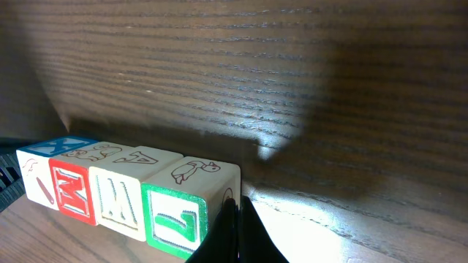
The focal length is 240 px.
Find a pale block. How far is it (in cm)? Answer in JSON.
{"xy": [118, 177], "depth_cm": 9.6}
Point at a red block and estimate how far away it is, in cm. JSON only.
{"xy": [70, 180], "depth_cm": 10.9}
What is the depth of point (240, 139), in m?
0.104
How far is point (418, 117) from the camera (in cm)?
7.6
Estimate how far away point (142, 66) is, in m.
0.115
